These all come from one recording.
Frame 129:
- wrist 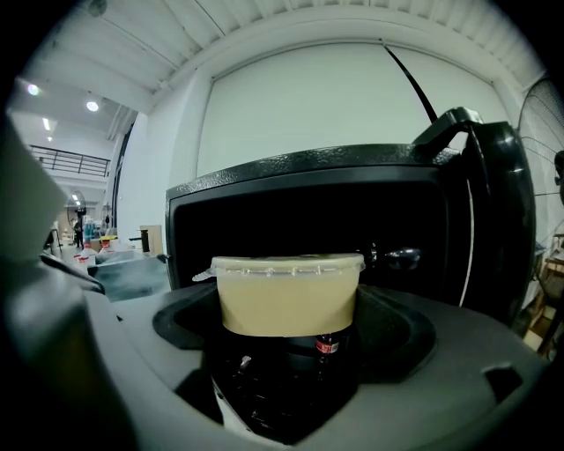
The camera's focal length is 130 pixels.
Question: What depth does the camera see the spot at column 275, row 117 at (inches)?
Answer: 28.4

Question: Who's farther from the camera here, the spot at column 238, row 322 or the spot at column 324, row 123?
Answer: spot at column 324, row 123

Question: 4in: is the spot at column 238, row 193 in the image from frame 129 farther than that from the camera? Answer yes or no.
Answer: Yes.

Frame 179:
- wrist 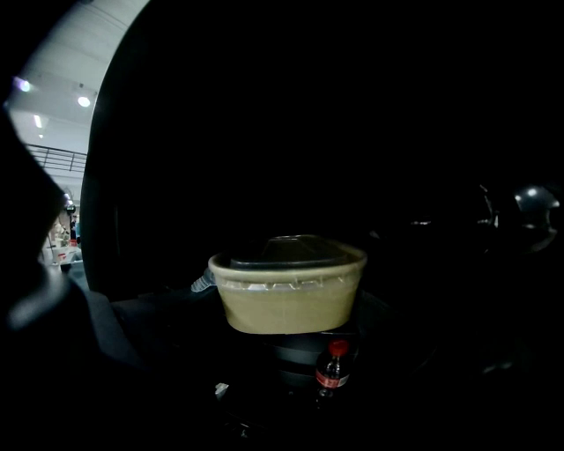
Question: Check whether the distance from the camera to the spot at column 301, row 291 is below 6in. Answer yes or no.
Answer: Yes.

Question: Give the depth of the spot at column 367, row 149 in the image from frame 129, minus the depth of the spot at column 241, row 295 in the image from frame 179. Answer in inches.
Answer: 0.9

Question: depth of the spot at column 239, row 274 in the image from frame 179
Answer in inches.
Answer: 2.5

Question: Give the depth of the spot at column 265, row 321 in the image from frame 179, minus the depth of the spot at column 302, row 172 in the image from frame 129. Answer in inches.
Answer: -1.6

